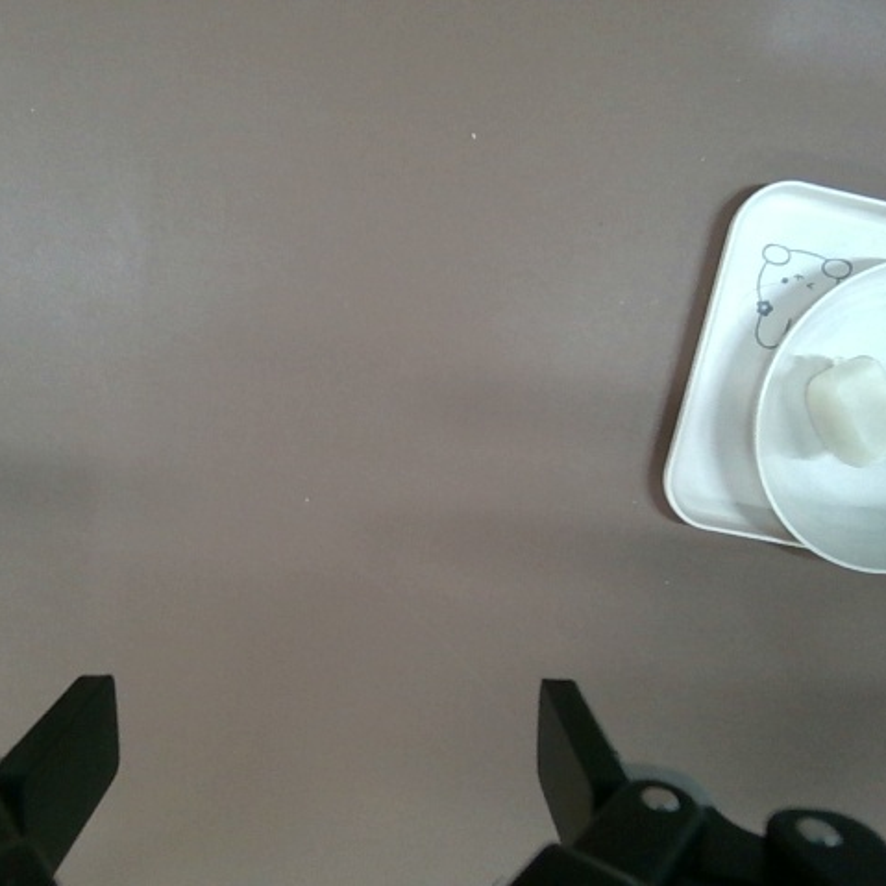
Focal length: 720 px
> Relative to my gripper, is the bun @ column 853, row 411 on the left or the right?
right
> Tell me the along-axis distance from the gripper's tips to the bun @ column 853, row 411.
29 cm
